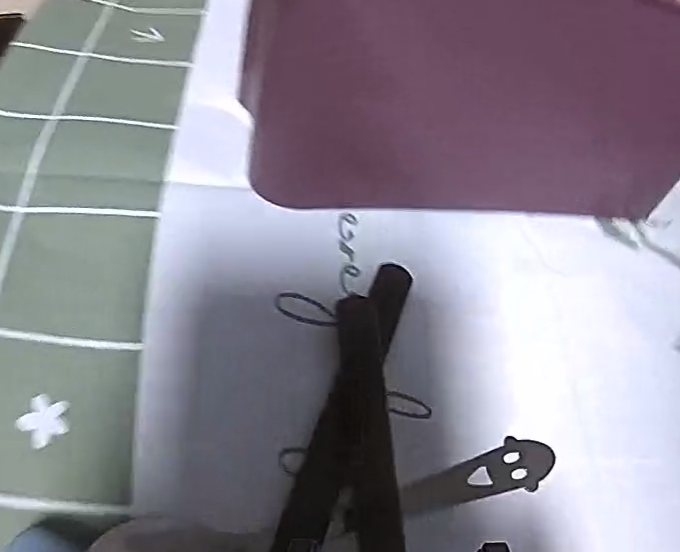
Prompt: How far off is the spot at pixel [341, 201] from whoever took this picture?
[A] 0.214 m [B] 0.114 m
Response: A

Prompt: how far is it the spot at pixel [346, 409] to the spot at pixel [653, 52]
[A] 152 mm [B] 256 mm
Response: A

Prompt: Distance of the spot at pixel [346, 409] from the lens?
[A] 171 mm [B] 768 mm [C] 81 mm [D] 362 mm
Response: A

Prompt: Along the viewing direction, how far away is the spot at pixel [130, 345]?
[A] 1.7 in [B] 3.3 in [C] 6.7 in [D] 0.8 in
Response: C

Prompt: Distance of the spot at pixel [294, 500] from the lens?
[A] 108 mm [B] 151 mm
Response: B

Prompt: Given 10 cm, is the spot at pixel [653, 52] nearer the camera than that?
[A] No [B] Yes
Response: A

